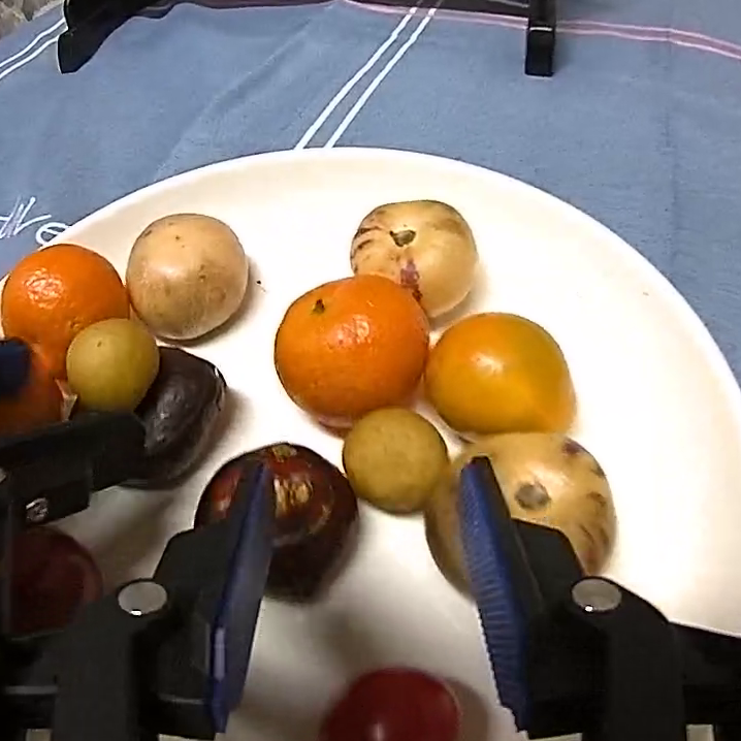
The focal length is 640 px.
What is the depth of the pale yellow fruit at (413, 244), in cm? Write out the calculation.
Physical span: about 3.9 cm
Endpoints: (366, 217), (473, 280)
Apparent span = sqrt((473 - 366)^2 + (280 - 217)^2) = 124 px
Distance from the camera = focal length * physical span / apparent span = 640 * 3.9 / 124 = 20.1 cm
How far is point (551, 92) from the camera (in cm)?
32.1
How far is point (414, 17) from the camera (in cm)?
40.0
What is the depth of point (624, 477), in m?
0.162
